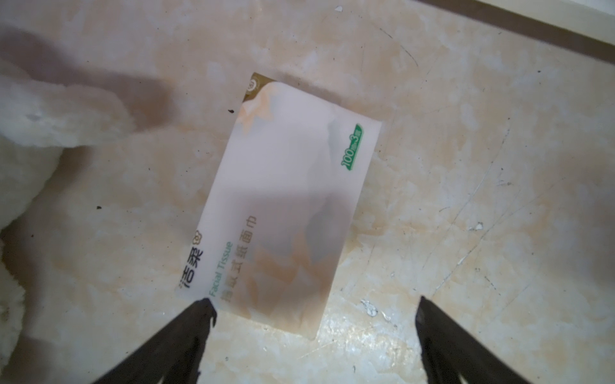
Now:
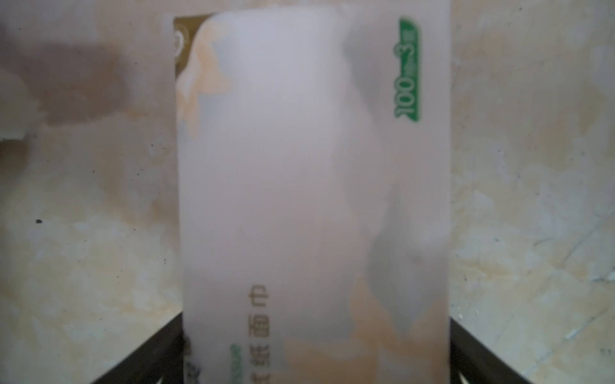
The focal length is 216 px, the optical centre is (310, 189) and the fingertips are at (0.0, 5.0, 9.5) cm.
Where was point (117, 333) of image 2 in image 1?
[164, 291]
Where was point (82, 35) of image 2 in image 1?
[143, 70]
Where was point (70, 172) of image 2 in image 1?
[129, 169]
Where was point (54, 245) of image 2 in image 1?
[112, 225]
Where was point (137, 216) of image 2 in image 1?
[185, 201]
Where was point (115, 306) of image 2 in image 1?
[164, 270]
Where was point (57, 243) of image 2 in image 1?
[115, 224]
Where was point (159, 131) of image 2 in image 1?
[205, 141]
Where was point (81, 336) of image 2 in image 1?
[134, 295]
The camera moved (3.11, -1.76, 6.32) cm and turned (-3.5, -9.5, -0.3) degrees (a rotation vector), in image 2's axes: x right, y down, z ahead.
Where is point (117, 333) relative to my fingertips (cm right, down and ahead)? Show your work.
Match in image 1: (164, 291)
Lens distortion: small
Corrected for the turn = (164, 291) rotated by (3.5, 9.5, 0.3) degrees = (214, 267)
Parallax in x = 214 − 117 = 97 px
Pixels from centre = 214 − 310 = -96 px
Depth = (focal length × move right − pixels from centre × move ahead) / parallax = (216 × 3.11 − (-96) × 6.32) / 97 = (671.76 − (-606.72)) / 97 = 1278.48 / 97 = 13.2 cm
Right of the camera ≈ -11.9 cm
Down from the camera ≈ 8.3 cm
From the fingertips = (right, down, depth) − fingertips = (-11.9, 8.3, 13.2) − (0.0, 5.0, 9.5) = (-11.9, 3.3, 3.7) cm
Would the fingertips close on that exact spot? no
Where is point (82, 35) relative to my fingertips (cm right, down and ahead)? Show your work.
Match in image 1: (143, 70)
Lens distortion: small
Corrected for the turn = (143, 70) rotated by (3.5, 9.5, 0.3) degrees = (190, 65)
Parallax in x = 190 − 82 = 108 px
Pixels from centre = 190 − 310 = -120 px
Depth = (focal length × move right − pixels from centre × move ahead) / parallax = (216 × 3.11 − (-120) × 6.32) / 108 = (671.76 − (-758.4)) / 108 = 1430.16 / 108 = 13.2 cm
Right of the camera ≈ -14.0 cm
Down from the camera ≈ -8.9 cm
From the fingertips = (right, down, depth) − fingertips = (-14.0, -8.9, 13.2) − (0.0, 5.0, 9.5) = (-14.0, -13.9, 3.7) cm
Would the fingertips close on that exact spot? no
